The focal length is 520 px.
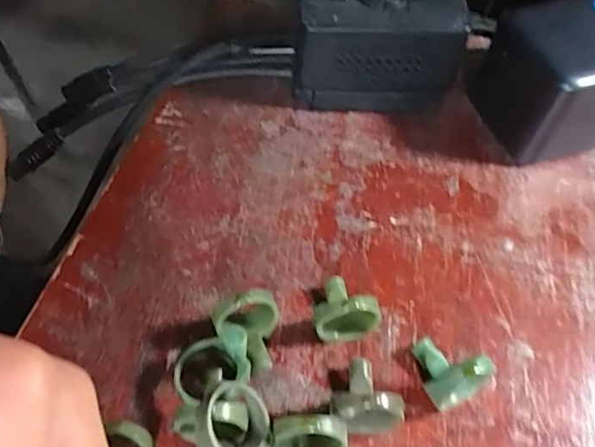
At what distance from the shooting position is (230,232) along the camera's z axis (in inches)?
8.92

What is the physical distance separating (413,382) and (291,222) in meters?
0.08

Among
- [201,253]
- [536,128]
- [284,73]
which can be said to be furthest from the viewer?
[284,73]

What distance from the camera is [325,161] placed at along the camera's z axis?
0.25m

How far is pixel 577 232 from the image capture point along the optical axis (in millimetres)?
236

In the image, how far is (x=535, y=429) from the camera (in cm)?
18.6

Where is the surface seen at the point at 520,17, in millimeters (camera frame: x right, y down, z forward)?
(96, -89, 235)

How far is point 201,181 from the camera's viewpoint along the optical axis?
243 mm

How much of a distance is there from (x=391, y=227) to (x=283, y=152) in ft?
0.21

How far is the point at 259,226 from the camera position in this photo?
23.0cm

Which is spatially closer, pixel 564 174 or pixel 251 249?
pixel 251 249

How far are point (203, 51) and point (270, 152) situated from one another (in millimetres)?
64

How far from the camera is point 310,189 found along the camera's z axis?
242mm

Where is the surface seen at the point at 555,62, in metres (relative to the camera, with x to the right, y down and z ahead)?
(0.107, -0.067, 0.228)

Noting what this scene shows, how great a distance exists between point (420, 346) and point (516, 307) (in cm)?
4.8

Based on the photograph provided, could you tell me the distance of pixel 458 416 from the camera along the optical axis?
0.613 feet

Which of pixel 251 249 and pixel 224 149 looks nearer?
pixel 251 249

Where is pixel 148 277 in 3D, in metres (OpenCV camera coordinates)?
(-0.062, 0.022, 0.212)

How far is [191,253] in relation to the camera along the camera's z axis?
0.721 ft

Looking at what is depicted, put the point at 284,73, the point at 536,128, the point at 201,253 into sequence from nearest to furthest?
the point at 201,253 < the point at 536,128 < the point at 284,73

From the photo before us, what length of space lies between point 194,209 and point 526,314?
0.474 ft

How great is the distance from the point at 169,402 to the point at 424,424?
91 millimetres

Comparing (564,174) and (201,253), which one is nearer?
(201,253)
